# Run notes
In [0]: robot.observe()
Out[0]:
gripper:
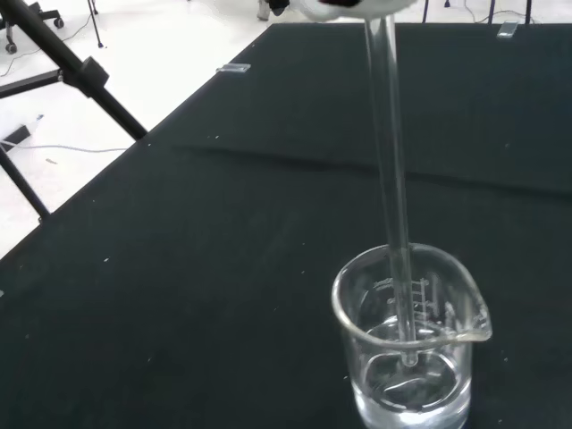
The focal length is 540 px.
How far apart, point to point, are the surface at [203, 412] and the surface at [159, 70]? 2628 millimeters
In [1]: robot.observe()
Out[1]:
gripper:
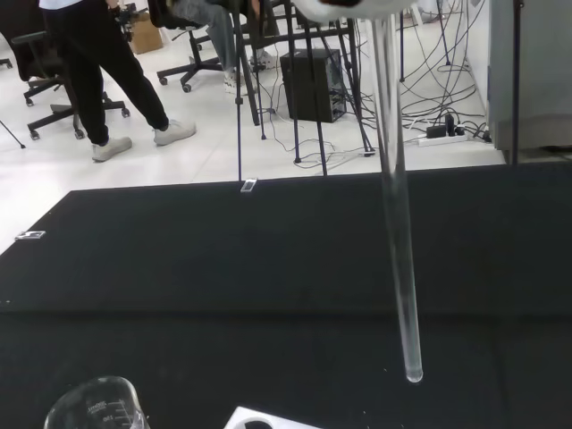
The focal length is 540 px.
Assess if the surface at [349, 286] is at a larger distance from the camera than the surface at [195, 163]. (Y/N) N
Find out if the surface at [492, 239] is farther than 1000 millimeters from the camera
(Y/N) N
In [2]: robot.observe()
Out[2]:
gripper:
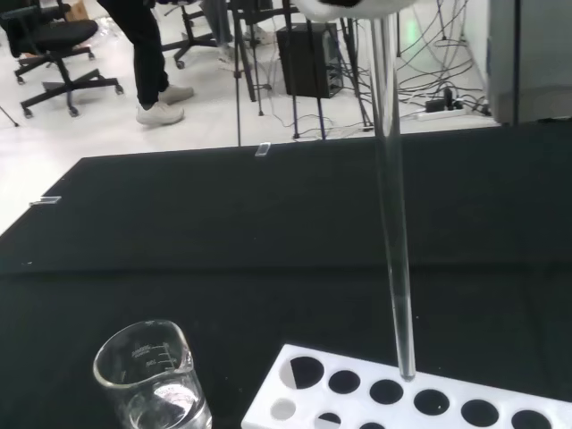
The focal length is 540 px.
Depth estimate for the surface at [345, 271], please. 605 millimeters
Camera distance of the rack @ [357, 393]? 357 millimeters
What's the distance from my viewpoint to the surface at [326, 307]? 560 millimeters
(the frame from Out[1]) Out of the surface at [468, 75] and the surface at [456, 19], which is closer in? The surface at [468, 75]
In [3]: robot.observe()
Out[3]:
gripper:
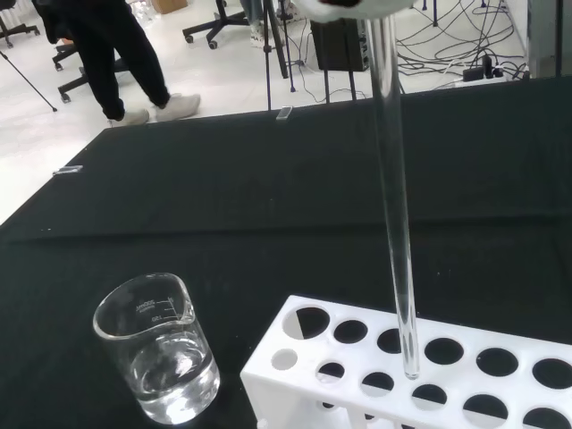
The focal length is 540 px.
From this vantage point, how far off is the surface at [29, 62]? 4873 millimeters
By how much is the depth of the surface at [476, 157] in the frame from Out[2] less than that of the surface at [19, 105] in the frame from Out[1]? 3670 millimeters
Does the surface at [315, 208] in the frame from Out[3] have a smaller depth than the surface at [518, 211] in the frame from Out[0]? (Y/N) N
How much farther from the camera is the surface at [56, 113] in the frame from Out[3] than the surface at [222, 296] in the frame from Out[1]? 2905 millimeters
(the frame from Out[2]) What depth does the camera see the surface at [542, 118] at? 2160 millimeters
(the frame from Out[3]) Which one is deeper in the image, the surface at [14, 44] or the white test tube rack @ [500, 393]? The surface at [14, 44]
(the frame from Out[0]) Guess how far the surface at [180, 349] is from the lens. 390 millimeters
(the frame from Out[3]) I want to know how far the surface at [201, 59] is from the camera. 3847 millimeters
